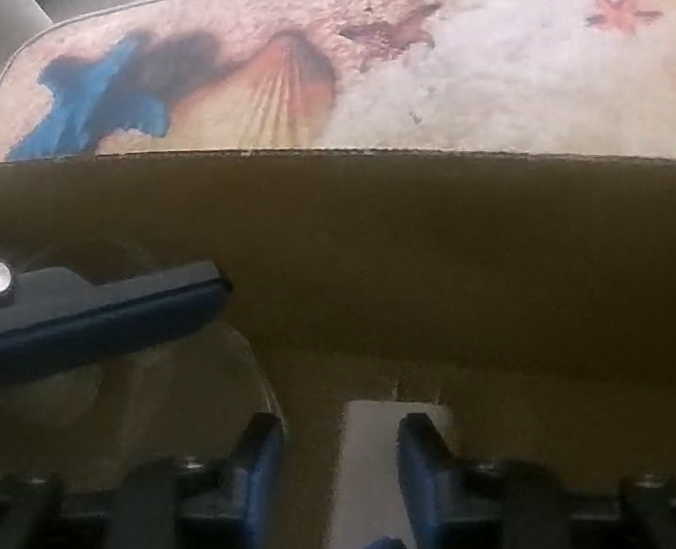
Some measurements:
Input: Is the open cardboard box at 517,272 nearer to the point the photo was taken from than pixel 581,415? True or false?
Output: True
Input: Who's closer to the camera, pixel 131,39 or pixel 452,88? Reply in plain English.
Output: Going with pixel 452,88.
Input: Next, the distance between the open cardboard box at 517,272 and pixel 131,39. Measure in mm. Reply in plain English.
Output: Approximately 286 mm.
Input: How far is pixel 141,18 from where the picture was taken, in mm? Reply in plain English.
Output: It's 365 mm away.
